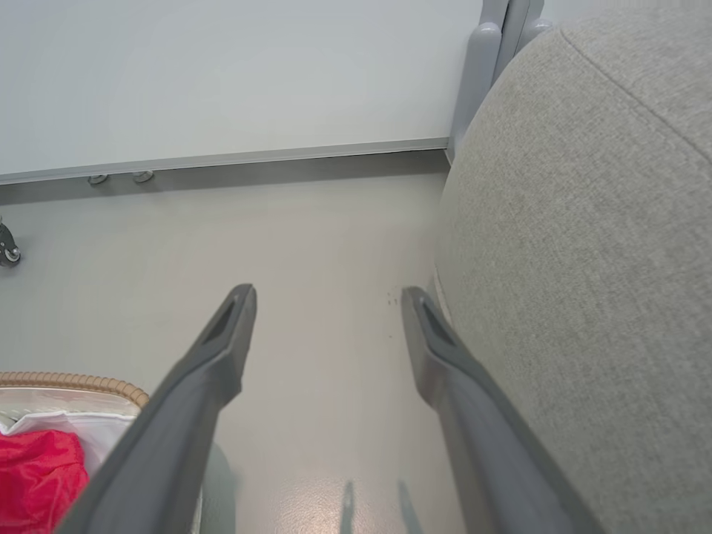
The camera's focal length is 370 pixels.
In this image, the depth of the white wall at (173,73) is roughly 460mm.
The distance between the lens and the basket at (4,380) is 256mm.
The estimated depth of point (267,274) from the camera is 511mm.
